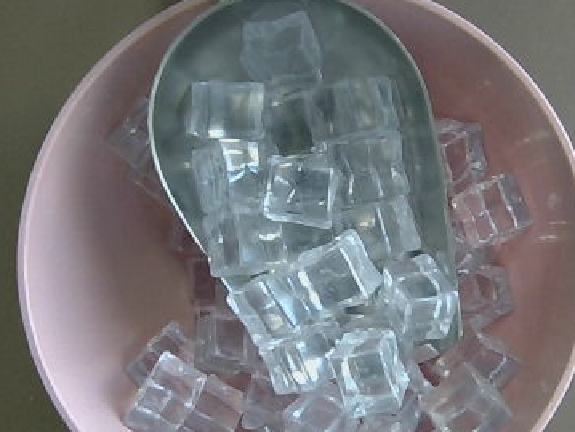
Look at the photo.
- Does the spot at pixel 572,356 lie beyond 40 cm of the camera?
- no
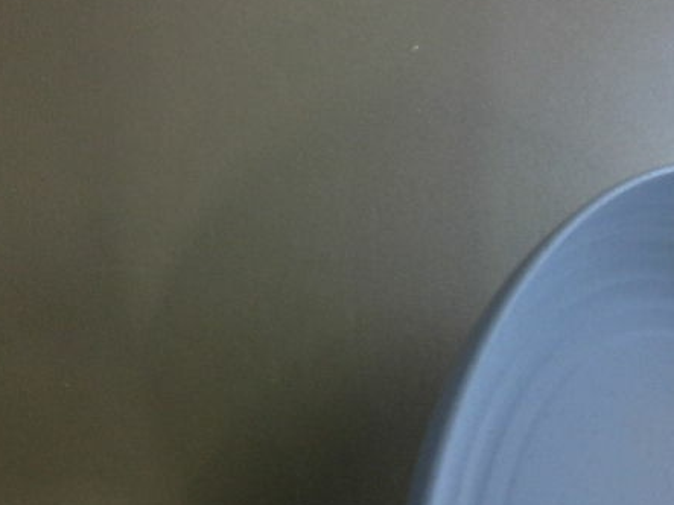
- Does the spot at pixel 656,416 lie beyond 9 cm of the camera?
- yes
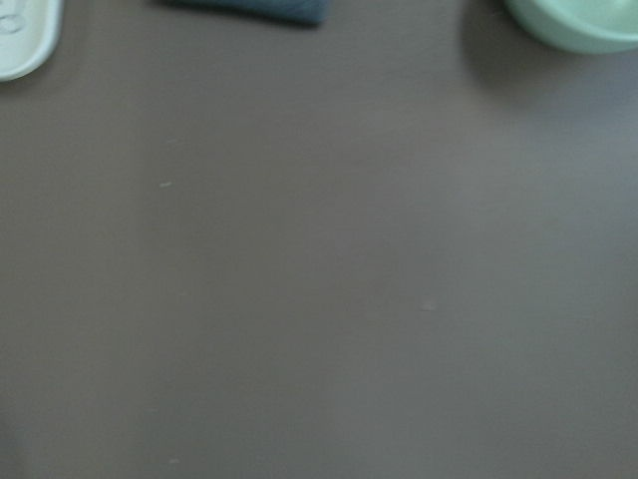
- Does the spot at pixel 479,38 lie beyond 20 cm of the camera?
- yes
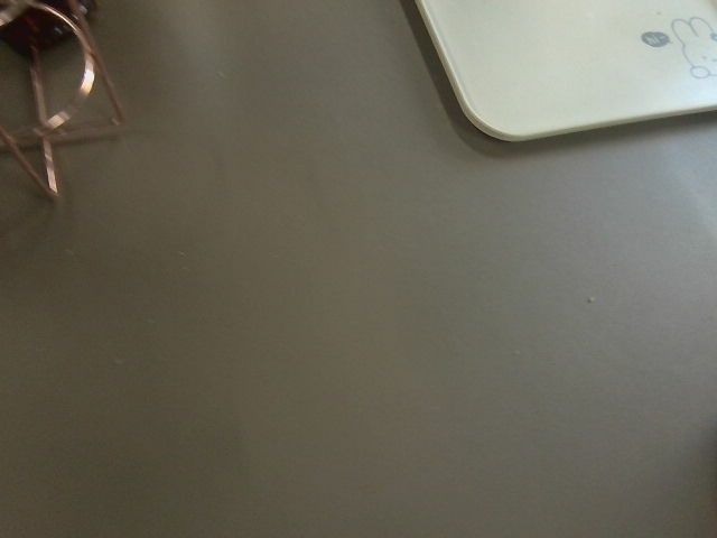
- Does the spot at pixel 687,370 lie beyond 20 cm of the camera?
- yes
